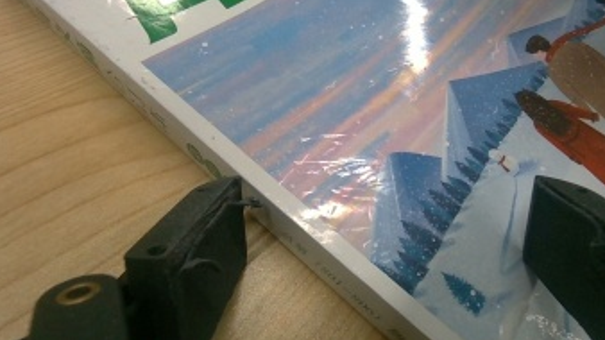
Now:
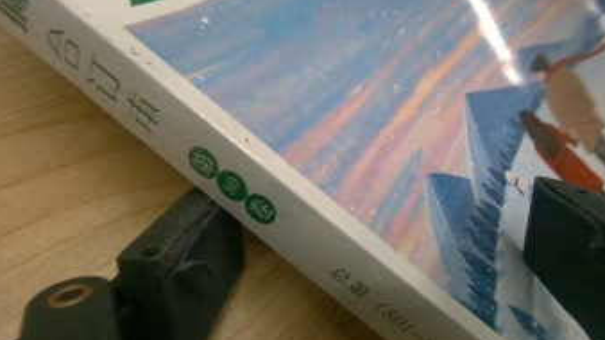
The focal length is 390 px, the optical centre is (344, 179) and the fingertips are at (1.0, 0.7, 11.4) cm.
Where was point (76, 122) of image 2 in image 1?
[94, 101]
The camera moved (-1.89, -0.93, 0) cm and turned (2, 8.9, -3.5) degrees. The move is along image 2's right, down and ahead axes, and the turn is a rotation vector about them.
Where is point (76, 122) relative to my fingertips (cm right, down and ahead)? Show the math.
Match in image 1: (94, 101)
Lens distortion: small
Without the rotation = (94, 101) rotated by (-2, -8.9, 3.5) degrees = (6, 88)
Disparity in x = 6 − 76 = -70 px
Pixels from centre = 6 − 344 = -338 px
Depth = (focal length × move right − pixels from centre × move ahead) ÷ disparity = (390 × (-1.89) − (-338) × 0) ÷ (-70) = (-737.1 − 0) ÷ (-70) = -737.1 ÷ (-70) = 10.5 cm
Right of the camera = (x − centre x) × depth ÷ focal length = (76 − 344) × 10.5 ÷ 390 = -7.2 cm
Down from the camera = (y − centre y) × depth ÷ focal length = (122 − 179) × 10.5 ÷ 390 = -1.5 cm
From the fingertips = (right, down, depth) − fingertips = (-7.2, -1.5, 10.5) − (1.0, 0.7, 11.4) = (-8.2, -2.2, -0.9) cm
If I closed now, would that point be between the fingertips? no
